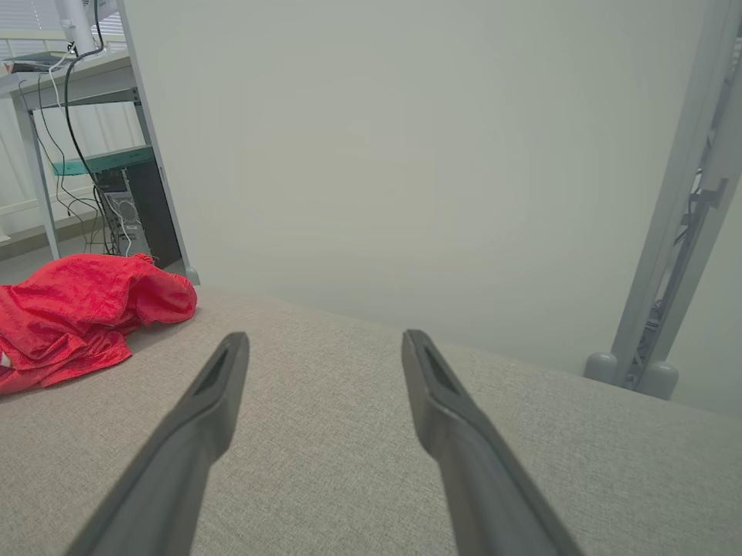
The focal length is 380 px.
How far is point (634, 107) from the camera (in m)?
0.444
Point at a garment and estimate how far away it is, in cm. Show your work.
Pixel: (66, 324)
Edges: (15, 286), (46, 385)
Span in pixels = sqrt((46 - 15)^2 + (385 - 286)^2) = 104 px
True span ≈ 11.1 cm
Depth = focal length * true span / span in pixels = 380 * 11.1 / 104 = 40.6 cm
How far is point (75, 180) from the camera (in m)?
2.096
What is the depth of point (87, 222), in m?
2.198
